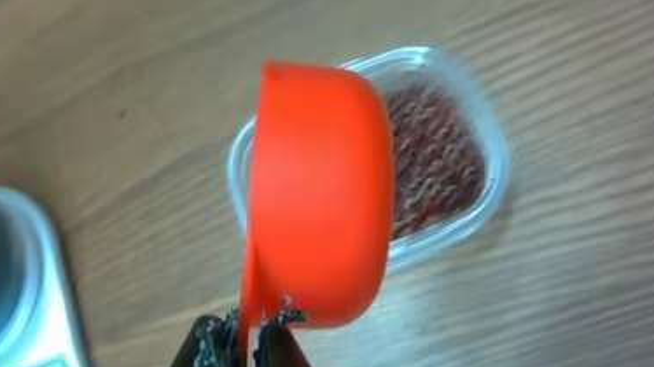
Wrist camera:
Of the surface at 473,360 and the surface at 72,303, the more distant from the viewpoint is the surface at 72,303.
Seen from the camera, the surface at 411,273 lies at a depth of 0.395m.
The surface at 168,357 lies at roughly 0.427m from the camera.
